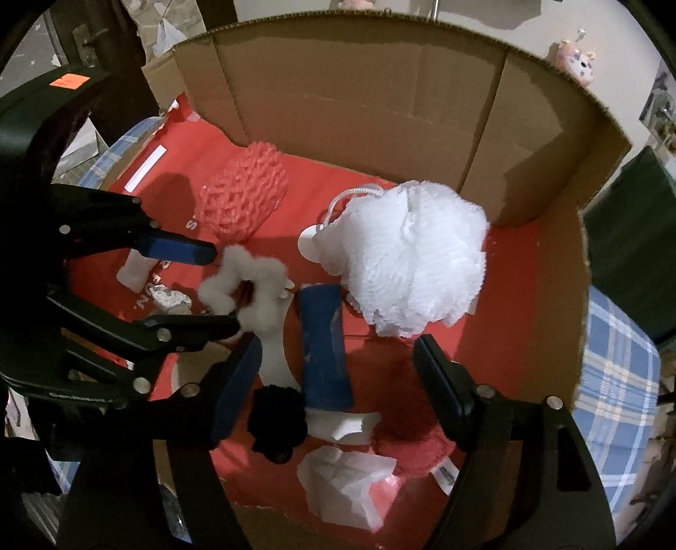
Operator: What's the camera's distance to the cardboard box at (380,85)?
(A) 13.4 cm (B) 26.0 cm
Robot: A
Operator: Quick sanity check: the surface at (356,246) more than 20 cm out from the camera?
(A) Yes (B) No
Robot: B
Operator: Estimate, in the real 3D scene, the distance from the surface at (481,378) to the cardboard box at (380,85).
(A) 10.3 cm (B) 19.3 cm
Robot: B
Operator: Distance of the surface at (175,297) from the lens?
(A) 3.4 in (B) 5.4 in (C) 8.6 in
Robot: B
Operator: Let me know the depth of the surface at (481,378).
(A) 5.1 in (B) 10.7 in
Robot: A
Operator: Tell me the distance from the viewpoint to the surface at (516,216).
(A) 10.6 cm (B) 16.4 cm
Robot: B
